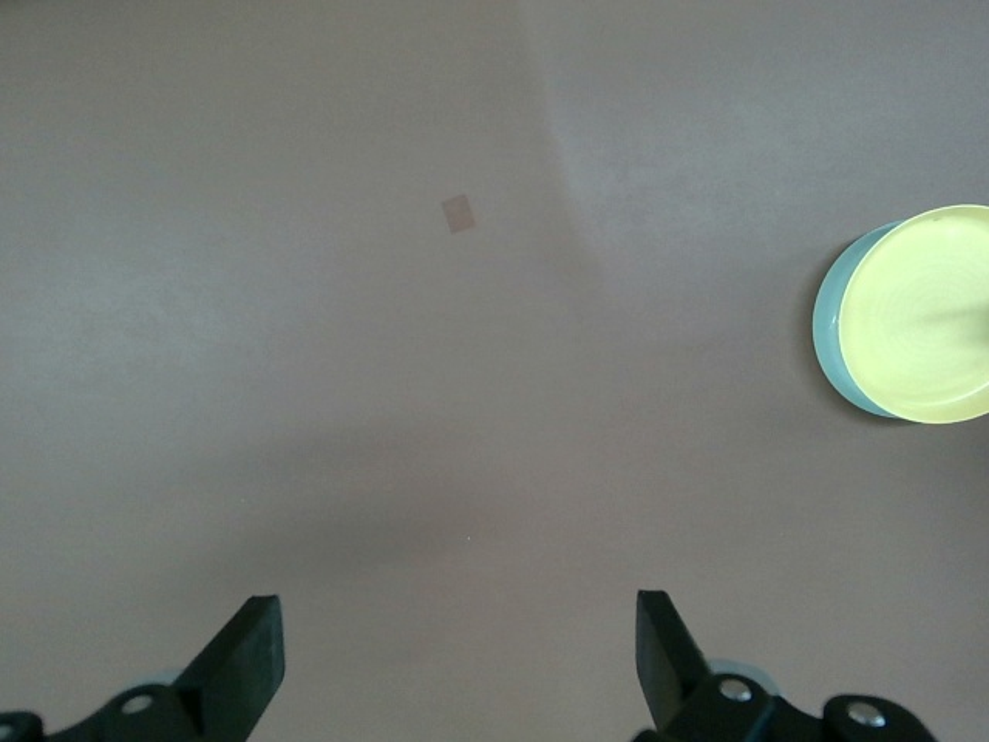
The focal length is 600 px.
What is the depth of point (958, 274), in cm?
52.1
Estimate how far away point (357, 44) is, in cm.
52.0
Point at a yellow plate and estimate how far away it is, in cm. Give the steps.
Pixel: (915, 305)
Edges: (914, 218), (914, 419)
Apparent span = 419 - 218 = 201 px
True span: about 17.7 cm
Depth = focal length * true span / apparent span = 600 * 17.7 / 201 = 52.8 cm
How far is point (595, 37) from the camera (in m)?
0.514
